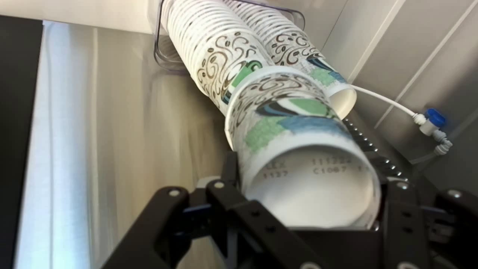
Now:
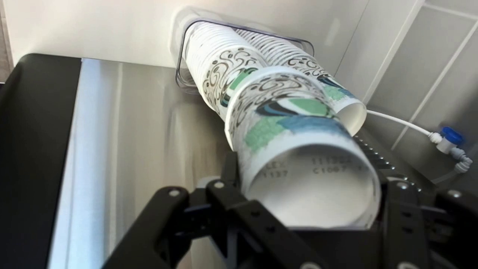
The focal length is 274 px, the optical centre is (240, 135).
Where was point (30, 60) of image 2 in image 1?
out of view
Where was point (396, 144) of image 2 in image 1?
[379, 123]
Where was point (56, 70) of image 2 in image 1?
[14, 36]
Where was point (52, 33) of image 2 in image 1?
out of view
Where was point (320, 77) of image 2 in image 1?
[310, 57]
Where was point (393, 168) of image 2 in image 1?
[376, 150]
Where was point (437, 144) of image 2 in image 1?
[421, 125]
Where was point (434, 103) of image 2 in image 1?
[422, 83]
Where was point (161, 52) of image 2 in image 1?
[137, 17]
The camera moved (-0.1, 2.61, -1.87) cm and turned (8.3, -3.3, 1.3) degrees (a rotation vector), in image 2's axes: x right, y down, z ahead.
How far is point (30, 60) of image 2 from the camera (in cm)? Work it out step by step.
Same point in image 1: out of view, so can't triangulate
Depth by eye ≈ 37.7 cm
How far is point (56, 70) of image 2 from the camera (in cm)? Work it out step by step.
Same point in image 1: (14, 36)
Lens distortion: small
Corrected for the turn = (14, 36) rotated by (-8.3, 3.3, -1.3) degrees = (46, 87)
Shift in y = 87 − 70 = 17 px
Pixels from centre = 87 − 135 = -48 px
Depth = (focal length × move down − pixels from centre × move ahead) ÷ shift = (274 × 2.61 − (-48) × (-1.87)) ÷ 17 = (715.14 − 89.76) ÷ 17 = 625.38 ÷ 17 = 36.8 cm
